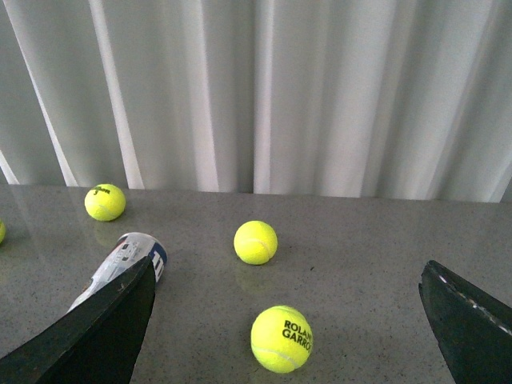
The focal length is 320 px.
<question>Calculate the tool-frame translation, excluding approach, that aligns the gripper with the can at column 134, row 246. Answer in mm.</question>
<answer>It's 174 millimeters to the left and 204 millimeters down in the gripper's frame.</answer>
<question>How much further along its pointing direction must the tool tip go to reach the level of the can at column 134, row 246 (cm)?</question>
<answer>I'd say 26.1 centimeters.</answer>
